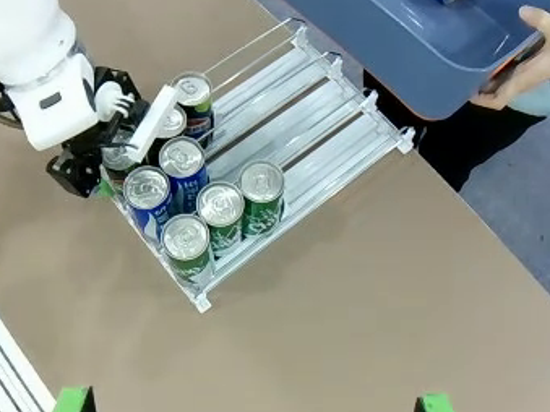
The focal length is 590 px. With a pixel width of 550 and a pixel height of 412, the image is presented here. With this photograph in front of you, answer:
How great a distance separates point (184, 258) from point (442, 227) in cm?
36.8

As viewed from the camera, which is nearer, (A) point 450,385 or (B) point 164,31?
(A) point 450,385

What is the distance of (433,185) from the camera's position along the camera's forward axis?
2.625ft

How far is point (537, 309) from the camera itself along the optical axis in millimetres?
744

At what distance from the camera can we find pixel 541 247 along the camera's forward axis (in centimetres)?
175.6

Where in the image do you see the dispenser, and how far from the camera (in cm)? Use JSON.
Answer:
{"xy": [352, 114], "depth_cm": 83.4}

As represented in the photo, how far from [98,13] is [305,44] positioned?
0.342m

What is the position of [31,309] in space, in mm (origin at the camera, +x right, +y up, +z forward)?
(-320, -133, 714)

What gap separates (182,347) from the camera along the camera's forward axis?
0.706 meters

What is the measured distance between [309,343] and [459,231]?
261 millimetres

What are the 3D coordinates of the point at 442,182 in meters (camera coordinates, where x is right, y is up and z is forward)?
(0.236, 0.035, 0.803)

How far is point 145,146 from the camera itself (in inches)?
22.27

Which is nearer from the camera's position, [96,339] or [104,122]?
[104,122]

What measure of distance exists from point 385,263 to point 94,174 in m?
0.385

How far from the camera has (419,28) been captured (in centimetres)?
64.2

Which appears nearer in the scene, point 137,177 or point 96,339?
point 137,177

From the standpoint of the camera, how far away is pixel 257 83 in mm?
846

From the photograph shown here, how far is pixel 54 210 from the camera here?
0.765m
